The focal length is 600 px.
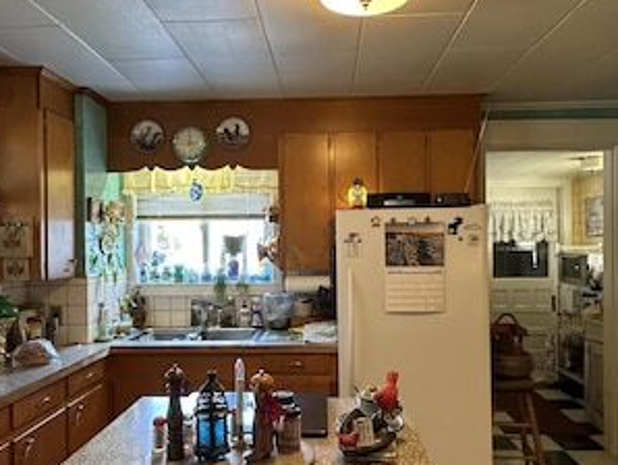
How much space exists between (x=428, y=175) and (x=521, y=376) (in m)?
1.36

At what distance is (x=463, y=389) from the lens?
10.4ft

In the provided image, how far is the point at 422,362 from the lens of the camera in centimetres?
319

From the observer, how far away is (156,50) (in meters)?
2.97

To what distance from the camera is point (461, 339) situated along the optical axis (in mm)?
3186

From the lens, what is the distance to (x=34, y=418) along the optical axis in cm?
261

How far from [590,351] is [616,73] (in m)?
2.57

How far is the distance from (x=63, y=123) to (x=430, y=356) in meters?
2.45

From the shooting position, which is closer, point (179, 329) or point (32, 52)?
point (32, 52)

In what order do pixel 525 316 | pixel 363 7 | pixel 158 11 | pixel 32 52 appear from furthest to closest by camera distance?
pixel 525 316 > pixel 32 52 > pixel 158 11 > pixel 363 7

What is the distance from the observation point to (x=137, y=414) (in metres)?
2.07

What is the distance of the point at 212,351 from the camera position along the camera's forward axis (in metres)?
3.52

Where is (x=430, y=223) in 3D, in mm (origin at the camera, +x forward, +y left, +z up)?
(3217, -645, 47)

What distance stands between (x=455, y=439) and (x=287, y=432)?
182 centimetres

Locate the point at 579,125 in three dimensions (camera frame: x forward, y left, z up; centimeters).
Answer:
(405, -181, 71)

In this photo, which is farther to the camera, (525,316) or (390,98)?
(525,316)

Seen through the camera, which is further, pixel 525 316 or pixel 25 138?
pixel 525 316

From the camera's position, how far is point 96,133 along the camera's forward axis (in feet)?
12.6

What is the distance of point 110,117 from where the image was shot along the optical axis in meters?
4.04

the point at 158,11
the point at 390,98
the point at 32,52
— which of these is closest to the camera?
the point at 158,11

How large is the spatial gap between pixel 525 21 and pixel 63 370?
2.65 metres

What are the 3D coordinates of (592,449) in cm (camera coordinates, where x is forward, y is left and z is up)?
(418, -197, -151)

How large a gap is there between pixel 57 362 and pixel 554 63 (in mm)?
3019
